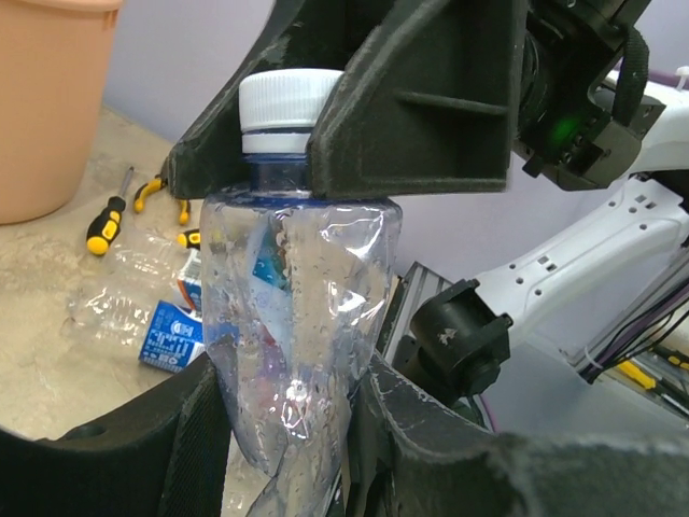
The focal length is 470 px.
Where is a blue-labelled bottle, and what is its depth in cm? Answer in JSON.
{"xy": [296, 250], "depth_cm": 9.8}
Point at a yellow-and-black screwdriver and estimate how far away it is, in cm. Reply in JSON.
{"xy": [103, 231], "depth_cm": 48.4}
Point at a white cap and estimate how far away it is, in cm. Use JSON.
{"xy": [283, 96], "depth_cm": 10.3}
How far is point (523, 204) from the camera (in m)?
0.659
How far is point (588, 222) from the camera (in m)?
0.419
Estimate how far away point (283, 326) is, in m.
0.101
